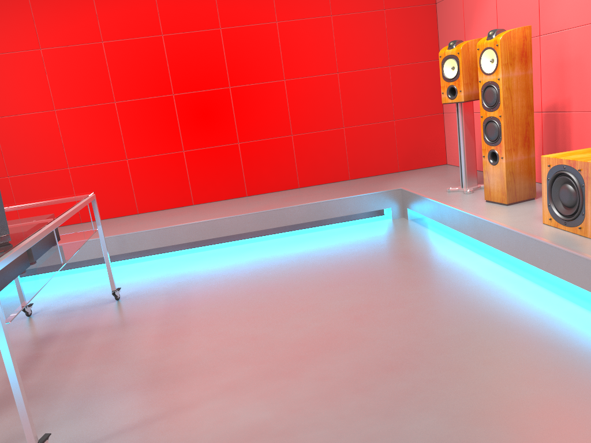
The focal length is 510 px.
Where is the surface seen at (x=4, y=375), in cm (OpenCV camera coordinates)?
(-134, 71, 236)

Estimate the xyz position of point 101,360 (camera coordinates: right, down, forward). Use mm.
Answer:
(-901, 646, 2382)

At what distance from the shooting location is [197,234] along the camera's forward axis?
156 inches

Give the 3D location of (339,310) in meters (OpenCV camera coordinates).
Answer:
(0.22, 0.45, 2.58)

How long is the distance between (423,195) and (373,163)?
1.23m

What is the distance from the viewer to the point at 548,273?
268 centimetres

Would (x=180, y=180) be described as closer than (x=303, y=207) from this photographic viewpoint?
No

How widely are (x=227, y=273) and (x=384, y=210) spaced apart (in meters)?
1.61

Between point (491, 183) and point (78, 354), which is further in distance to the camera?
point (491, 183)

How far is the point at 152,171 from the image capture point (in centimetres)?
460

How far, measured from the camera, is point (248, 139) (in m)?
4.69

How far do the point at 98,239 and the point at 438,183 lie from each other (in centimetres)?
271

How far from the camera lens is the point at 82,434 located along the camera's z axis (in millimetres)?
1820

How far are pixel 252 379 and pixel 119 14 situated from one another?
3.53 metres

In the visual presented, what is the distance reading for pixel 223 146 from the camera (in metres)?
4.66

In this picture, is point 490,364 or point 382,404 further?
point 490,364

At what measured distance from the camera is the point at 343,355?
6.95 ft

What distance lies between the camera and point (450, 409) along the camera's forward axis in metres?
1.68

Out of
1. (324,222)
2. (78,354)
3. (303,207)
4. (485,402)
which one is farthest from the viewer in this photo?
(324,222)

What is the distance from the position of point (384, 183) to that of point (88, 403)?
3.12 m

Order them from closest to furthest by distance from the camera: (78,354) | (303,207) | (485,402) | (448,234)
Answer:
1. (485,402)
2. (78,354)
3. (448,234)
4. (303,207)

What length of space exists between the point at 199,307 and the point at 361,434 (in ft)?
4.85

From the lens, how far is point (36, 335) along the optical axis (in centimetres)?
279
